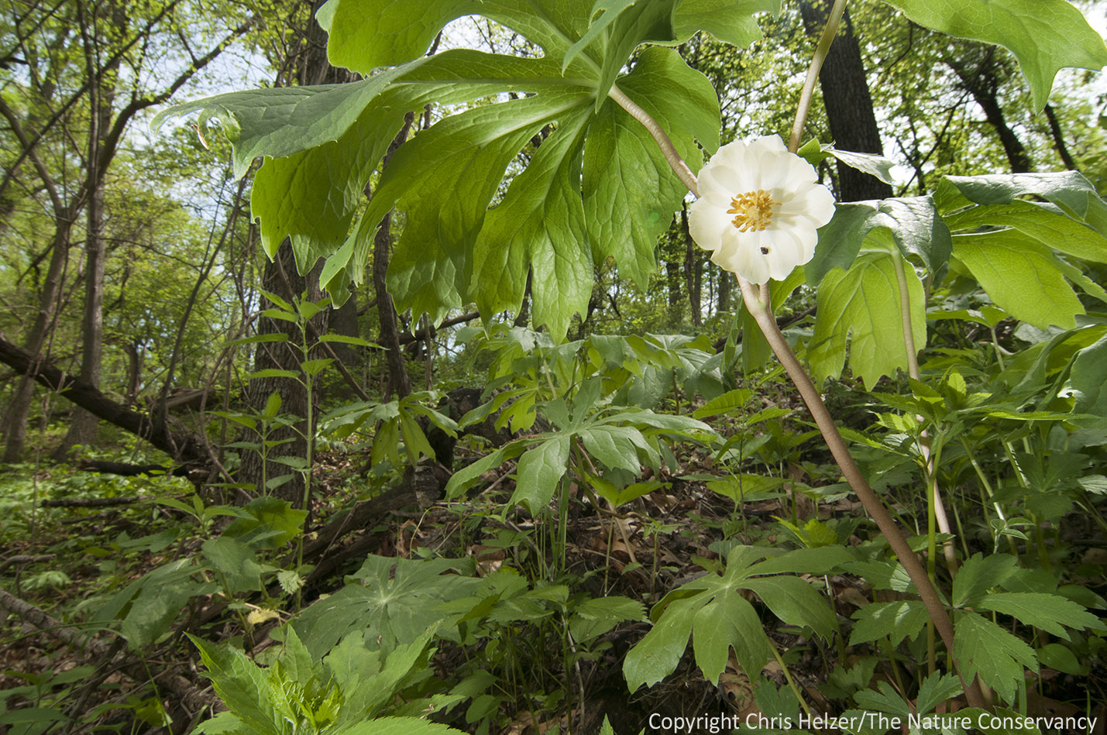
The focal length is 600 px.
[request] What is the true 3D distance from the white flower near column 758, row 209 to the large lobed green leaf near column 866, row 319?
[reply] around 6.4 inches
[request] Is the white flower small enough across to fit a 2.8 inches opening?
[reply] yes
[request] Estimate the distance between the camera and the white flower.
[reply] around 9.0 inches
